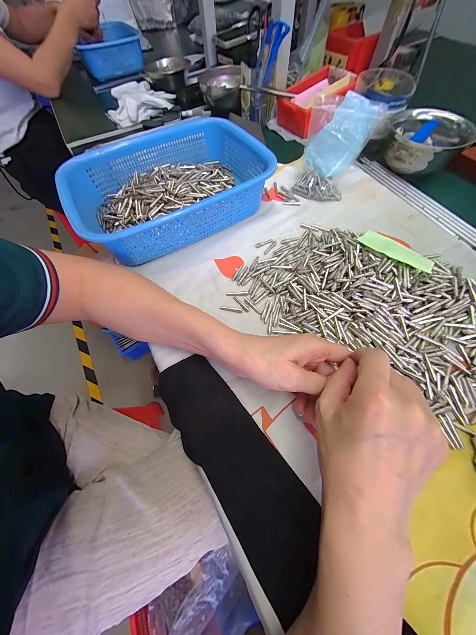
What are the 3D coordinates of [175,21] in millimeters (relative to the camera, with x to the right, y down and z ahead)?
(-280, -1320, 958)

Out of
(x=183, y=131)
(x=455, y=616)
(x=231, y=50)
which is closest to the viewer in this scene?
(x=455, y=616)

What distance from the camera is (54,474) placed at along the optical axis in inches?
12.09

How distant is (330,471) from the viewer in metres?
0.144

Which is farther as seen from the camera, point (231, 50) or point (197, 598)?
point (231, 50)

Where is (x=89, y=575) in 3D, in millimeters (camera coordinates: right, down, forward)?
(-171, 297, 248)

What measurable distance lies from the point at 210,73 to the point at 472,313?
2.413 ft

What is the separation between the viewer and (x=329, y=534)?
0.431 ft

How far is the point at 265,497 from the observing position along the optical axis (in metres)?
0.187

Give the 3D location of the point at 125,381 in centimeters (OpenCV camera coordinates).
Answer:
(-51.8, 29.3, 98.5)

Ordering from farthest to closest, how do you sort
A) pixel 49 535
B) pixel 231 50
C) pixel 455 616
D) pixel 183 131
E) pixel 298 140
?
pixel 231 50
pixel 298 140
pixel 183 131
pixel 49 535
pixel 455 616

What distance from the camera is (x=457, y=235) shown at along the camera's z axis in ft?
1.026

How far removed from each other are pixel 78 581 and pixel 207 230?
0.465m

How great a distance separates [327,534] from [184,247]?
339mm

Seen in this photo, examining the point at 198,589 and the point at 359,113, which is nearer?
the point at 359,113

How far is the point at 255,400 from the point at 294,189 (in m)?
0.356

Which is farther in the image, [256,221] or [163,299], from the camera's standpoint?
[256,221]

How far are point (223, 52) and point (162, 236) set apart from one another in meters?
0.620

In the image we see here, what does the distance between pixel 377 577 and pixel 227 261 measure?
1.030 feet

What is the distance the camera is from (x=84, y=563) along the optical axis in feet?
0.829

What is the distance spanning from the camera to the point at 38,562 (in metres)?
0.255

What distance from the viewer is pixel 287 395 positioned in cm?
22.7

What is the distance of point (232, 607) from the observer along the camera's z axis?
54.4 centimetres
